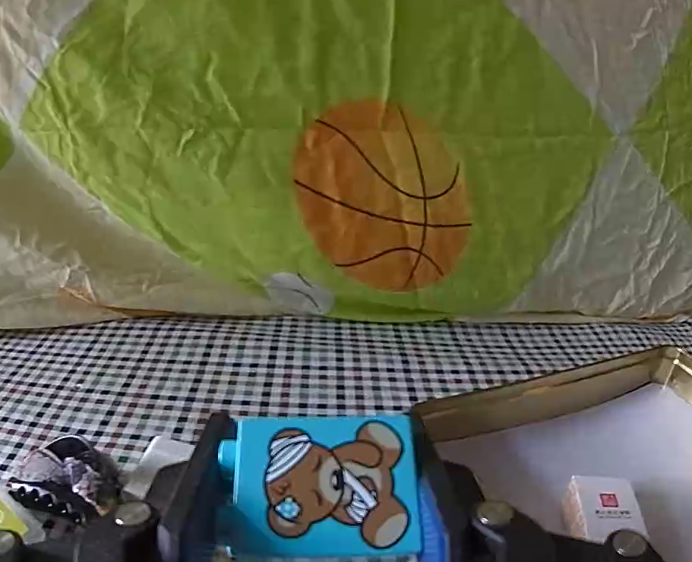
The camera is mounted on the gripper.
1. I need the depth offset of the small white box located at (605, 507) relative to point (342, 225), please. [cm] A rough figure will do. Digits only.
-17
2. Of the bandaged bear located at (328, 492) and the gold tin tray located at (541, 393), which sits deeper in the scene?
gold tin tray
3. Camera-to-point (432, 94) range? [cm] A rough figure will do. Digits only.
35
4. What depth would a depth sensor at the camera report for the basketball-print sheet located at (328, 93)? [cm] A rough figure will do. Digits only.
34
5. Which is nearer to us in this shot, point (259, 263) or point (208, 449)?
point (208, 449)
